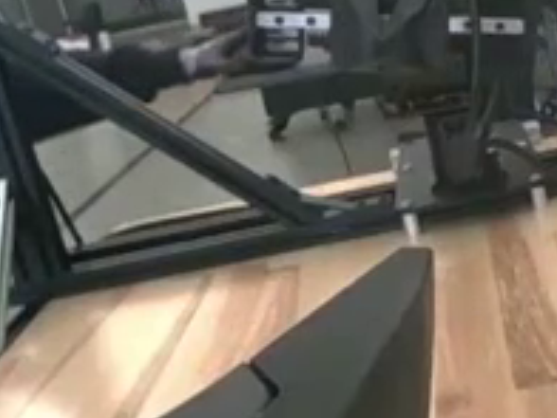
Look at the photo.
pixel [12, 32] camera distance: 78.0 cm
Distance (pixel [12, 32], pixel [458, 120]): 35.8 cm
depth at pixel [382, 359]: 7.8 cm
